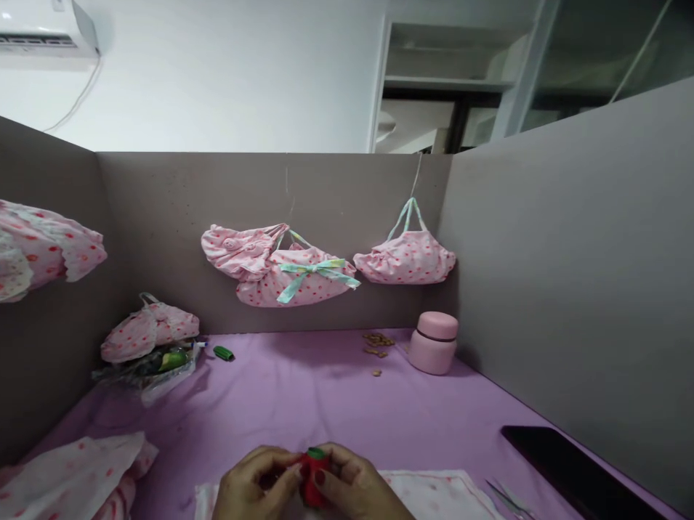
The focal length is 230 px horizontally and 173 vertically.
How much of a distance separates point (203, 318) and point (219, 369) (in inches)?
7.10

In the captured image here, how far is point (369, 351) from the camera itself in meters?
0.600

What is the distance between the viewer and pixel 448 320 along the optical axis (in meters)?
0.551

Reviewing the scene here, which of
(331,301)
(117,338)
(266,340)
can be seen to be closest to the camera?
(117,338)

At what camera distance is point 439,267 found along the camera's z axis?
59.4 cm

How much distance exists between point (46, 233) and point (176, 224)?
0.295m

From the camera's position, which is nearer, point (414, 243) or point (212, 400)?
point (212, 400)

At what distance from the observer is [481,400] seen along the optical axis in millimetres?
506

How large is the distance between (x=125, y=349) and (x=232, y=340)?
0.812 ft

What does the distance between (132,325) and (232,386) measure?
0.264m

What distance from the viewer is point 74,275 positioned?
0.188m

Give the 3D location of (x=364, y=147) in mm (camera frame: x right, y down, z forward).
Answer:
(130, -1330, 2151)

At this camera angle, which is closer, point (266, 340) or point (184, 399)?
point (184, 399)

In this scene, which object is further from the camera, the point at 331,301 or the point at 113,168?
the point at 331,301

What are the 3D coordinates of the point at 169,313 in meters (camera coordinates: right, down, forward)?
(-0.399, 0.167, 0.428)

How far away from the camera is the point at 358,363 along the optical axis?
546mm

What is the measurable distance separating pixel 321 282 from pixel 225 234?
24.5 centimetres

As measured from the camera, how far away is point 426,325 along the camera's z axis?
21.60 inches

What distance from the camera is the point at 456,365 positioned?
0.608 metres

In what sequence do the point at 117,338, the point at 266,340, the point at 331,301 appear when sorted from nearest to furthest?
the point at 117,338
the point at 266,340
the point at 331,301

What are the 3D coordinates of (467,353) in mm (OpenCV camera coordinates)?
(256, 282, 619)

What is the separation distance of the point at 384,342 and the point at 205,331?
0.488 metres

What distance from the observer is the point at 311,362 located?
0.517 m
